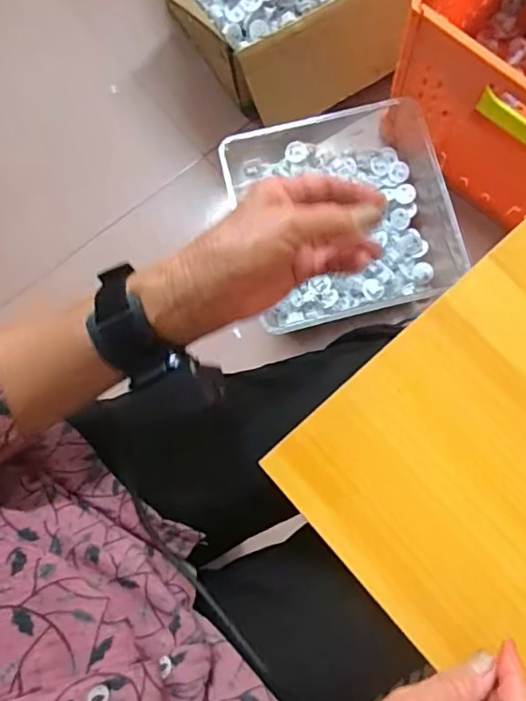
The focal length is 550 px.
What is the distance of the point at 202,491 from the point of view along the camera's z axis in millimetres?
410

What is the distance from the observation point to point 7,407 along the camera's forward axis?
351mm

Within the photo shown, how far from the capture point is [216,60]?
85.3cm

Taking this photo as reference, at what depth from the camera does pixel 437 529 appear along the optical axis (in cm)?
36.1

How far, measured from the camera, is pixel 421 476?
36.8 cm

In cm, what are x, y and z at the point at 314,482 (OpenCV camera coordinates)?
(3.7, 8.5, 37.2)

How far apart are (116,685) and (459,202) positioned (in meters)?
0.831

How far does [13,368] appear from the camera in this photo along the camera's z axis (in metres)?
0.346

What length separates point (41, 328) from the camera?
0.345 metres

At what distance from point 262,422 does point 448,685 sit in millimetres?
192

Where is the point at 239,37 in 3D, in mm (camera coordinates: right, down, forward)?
(-29, -480, 820)

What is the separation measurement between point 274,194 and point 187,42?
2.670 feet

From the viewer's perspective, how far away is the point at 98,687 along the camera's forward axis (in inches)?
12.17

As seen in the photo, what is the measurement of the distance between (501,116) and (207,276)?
55.5 cm

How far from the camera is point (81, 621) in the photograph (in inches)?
12.37

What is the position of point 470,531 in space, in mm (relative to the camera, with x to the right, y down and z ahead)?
(139, 117, 359)
